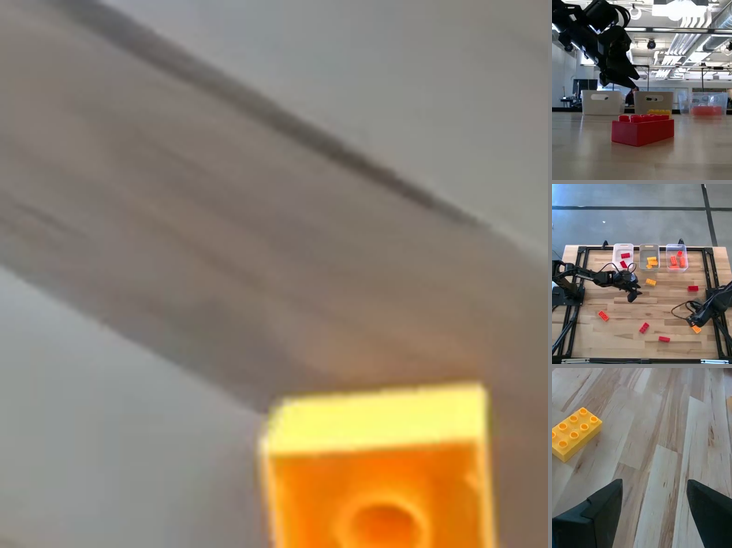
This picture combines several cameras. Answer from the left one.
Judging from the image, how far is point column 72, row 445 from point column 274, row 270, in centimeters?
4.7 centimeters

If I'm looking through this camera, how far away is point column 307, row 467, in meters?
0.166 meters

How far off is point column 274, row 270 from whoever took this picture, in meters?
0.187 meters

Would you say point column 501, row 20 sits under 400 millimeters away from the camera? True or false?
True

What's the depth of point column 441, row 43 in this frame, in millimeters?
174 millimeters

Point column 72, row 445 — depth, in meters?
0.202 meters

